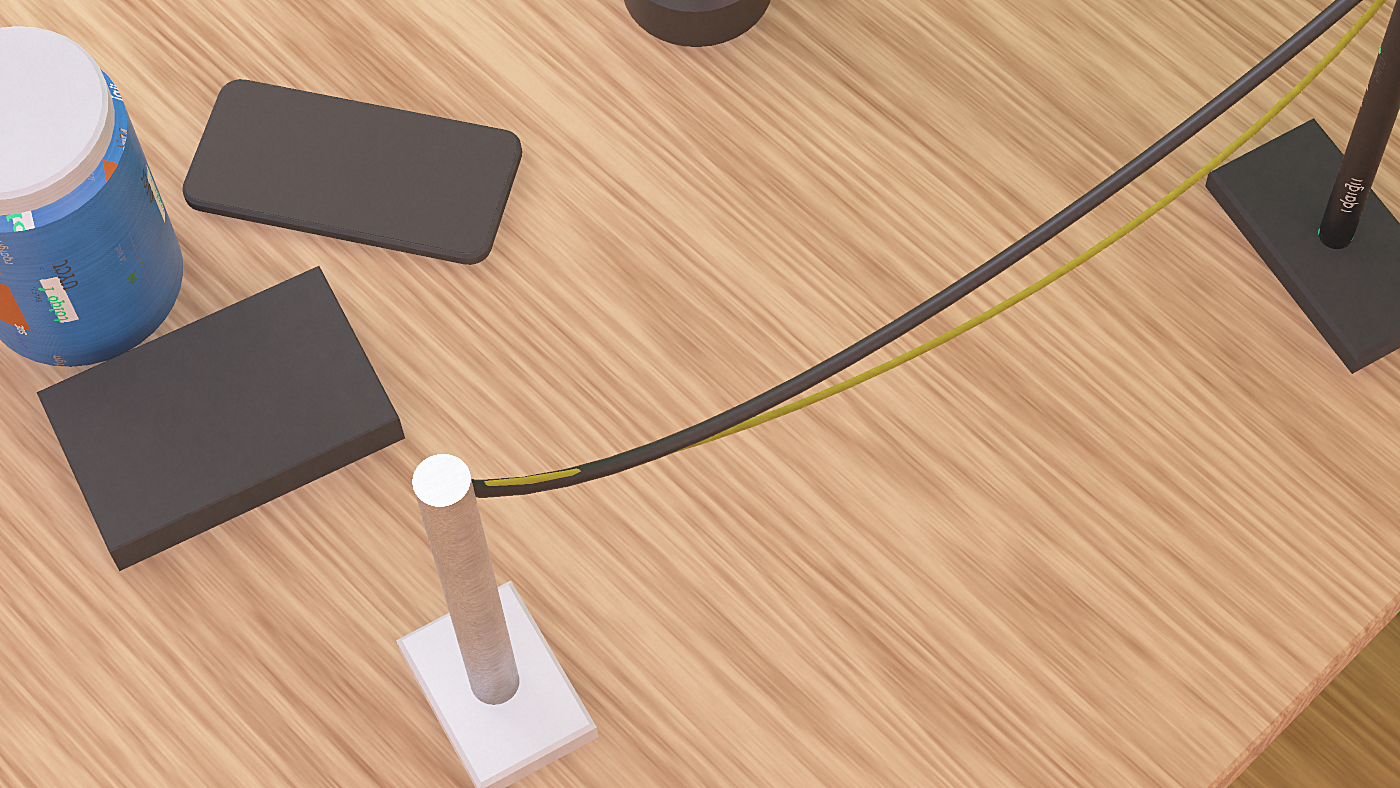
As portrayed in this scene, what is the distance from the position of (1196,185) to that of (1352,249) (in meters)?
0.076

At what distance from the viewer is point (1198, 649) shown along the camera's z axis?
3.523 feet

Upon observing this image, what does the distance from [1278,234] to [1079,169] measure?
9.3 centimetres

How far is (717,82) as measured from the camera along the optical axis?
3.964 ft

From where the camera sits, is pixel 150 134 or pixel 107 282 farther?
pixel 150 134

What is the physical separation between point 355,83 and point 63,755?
336 mm

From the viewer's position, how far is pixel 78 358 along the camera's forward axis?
3.731 ft

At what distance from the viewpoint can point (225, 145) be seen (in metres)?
1.191

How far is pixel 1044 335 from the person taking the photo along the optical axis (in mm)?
1143

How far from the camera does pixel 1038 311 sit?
114.8 centimetres

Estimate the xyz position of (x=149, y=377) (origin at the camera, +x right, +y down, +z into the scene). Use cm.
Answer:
(-23.2, -0.7, 112.3)

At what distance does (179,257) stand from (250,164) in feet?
0.188

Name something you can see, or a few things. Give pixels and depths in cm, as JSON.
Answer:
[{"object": "box", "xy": [220, 417], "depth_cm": 111.3}]

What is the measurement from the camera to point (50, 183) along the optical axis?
1033mm

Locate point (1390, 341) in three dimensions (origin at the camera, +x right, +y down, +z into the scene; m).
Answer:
(0.290, -0.022, 1.121)

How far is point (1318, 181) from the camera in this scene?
1157mm

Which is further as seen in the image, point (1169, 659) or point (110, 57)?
point (110, 57)

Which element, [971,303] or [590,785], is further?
[971,303]
